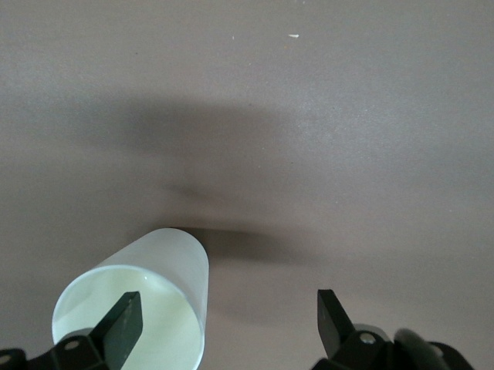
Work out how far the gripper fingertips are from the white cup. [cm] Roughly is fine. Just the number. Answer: 4
